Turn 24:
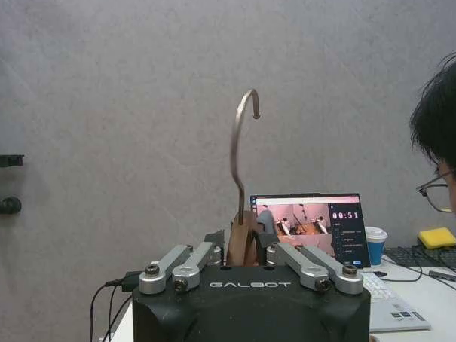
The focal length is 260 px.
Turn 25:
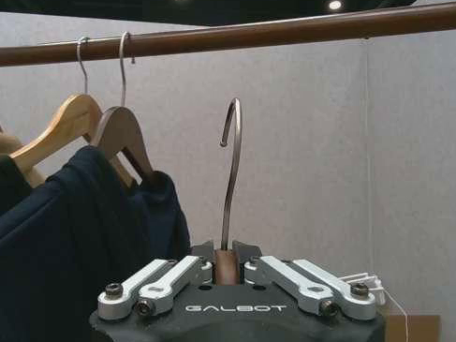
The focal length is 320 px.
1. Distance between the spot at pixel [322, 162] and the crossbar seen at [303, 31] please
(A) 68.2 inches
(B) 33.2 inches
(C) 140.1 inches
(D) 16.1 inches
A
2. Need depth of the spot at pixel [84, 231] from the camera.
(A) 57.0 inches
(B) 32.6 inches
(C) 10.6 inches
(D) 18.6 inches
C
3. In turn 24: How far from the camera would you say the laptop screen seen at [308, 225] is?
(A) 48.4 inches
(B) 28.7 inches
B
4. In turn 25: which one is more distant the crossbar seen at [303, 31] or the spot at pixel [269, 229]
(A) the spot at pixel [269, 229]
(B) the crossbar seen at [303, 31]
A
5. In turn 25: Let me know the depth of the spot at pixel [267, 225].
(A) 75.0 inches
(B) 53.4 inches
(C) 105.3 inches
A
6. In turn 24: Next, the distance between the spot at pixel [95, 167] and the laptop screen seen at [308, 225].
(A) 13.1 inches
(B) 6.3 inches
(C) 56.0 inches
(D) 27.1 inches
D
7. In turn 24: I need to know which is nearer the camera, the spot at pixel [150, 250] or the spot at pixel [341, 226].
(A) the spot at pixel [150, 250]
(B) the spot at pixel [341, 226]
B
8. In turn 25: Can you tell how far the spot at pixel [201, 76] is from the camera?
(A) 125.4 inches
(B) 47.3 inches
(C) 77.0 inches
C
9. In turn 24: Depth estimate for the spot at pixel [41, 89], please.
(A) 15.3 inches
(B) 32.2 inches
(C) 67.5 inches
B
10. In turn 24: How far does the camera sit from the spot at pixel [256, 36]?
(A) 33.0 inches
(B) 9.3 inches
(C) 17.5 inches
A
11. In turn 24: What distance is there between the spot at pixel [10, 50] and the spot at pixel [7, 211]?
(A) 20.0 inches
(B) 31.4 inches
A
